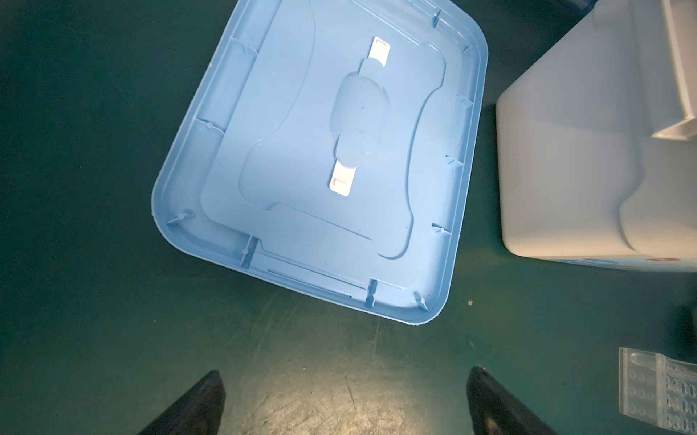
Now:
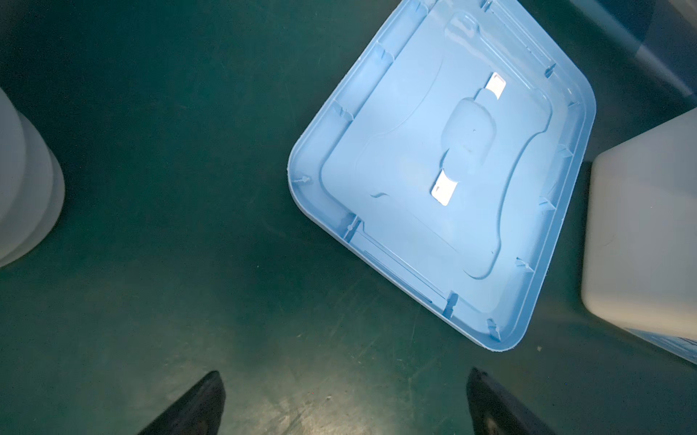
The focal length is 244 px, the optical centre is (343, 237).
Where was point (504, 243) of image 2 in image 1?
[416, 214]
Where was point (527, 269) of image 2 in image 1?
[444, 232]
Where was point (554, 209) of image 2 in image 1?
[462, 165]
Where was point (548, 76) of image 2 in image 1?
[435, 25]
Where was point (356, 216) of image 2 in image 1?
[251, 236]
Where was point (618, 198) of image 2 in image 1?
[517, 138]
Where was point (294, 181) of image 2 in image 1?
[170, 221]
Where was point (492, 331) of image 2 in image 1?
[419, 303]
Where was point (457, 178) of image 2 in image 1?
[355, 163]
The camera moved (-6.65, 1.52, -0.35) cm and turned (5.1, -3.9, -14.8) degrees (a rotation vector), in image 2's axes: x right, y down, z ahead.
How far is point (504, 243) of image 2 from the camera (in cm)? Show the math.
Same point in image 1: (416, 214)
Lens distortion: small
With the camera's turn undone = (416, 214) rotated by (-5.1, 3.9, 14.8) degrees = (435, 257)
Disparity in x = 435 − 504 = -69 px
Pixels from centre = 435 − 343 = 92 px
Depth = (focal length × move right − pixels from centre × move ahead) ÷ disparity = (244 × (-6.65) − 92 × (-0.35)) ÷ (-69) = (-1622.6 − (-32.2)) ÷ (-69) = -1590.4 ÷ (-69) = 23.0 cm
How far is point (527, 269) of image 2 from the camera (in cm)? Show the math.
Same point in image 1: (444, 232)
Lens distortion: small
With the camera's turn undone = (444, 232) rotated by (-5.1, 3.9, 14.8) degrees = (460, 283)
Disparity in x = 460 − 527 = -67 px
Pixels from centre = 460 − 343 = 117 px
Depth = (focal length × move right − pixels from centre × move ahead) ÷ disparity = (244 × (-6.65) − 117 × (-0.35)) ÷ (-67) = (-1622.6 − (-40.95)) ÷ (-67) = -1581.65 ÷ (-67) = 23.6 cm
